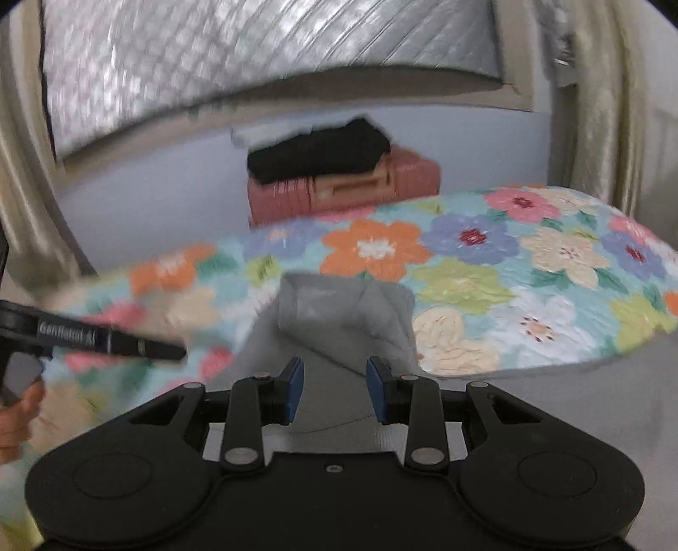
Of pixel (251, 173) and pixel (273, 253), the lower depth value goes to pixel (273, 253).
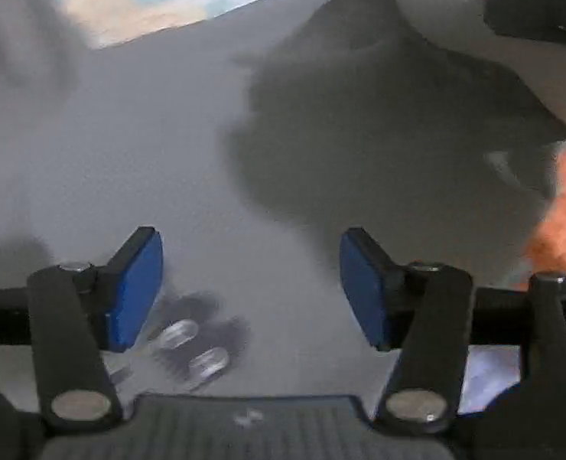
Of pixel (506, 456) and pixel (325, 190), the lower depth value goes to pixel (506, 456).
